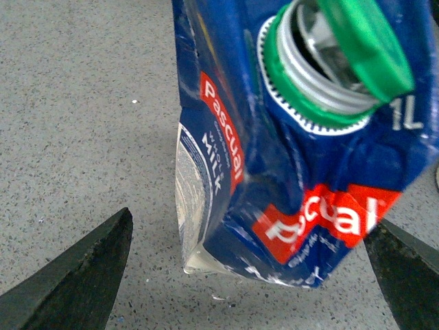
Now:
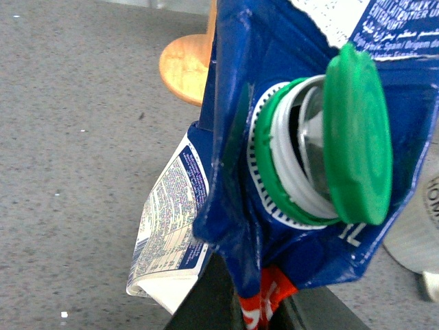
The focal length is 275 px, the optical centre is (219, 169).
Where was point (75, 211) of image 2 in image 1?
[141, 178]
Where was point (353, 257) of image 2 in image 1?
on the gripper
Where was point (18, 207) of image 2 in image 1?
[87, 177]
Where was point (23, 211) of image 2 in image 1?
[93, 180]
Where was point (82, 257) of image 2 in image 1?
[155, 220]
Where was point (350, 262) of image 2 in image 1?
on the gripper
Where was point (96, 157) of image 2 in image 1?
[152, 126]
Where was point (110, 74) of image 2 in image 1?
[152, 44]
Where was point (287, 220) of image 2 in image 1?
moved
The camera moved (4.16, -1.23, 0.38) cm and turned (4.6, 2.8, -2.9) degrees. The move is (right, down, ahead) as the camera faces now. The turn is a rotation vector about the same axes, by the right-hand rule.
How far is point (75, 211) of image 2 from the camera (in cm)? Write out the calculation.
In image 1: (141, 178)
Lens distortion: small
With the camera's turn undone = (141, 178) rotated by (-4.6, -2.8, 2.9) degrees = (125, 196)
Shift in x = 125 - 75 = 50 px
Pixels from centre = 125 - 219 = -94 px
Depth = (focal length * move right - pixels from centre * move ahead) / shift = (275 * 4.16 - (-94) * 0.38) / 50 = (1144 - (-35.72)) / 50 = 1179.72 / 50 = 23.6 cm
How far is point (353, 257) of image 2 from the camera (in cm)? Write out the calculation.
In image 1: it moves with the camera, so can't triangulate
Estimated depth: about 6.0 cm
